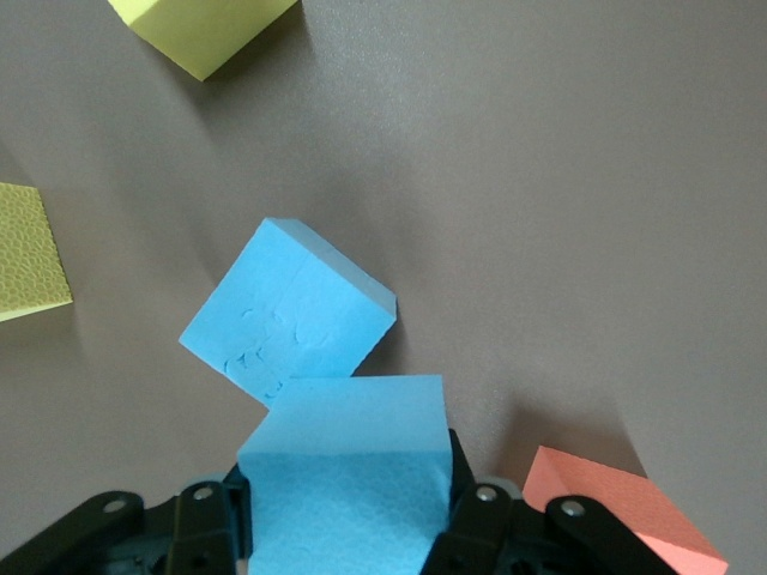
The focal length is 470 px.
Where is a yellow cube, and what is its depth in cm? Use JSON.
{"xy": [32, 280], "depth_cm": 21.7}
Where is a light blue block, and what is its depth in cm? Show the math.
Location: (294, 312)
Opposite edges: (227, 273), (357, 366)
Apparent span = sqrt((357 - 227)^2 + (366 - 273)^2) = 160 px
Actual span: about 5.9 cm
Distance from the camera = focal length * actual span / apparent span = 470 * 5.9 / 160 = 17.3 cm
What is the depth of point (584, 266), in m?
0.226
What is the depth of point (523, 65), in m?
0.215
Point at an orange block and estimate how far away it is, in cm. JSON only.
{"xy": [560, 473], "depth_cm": 21.3}
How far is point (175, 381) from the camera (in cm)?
24.2
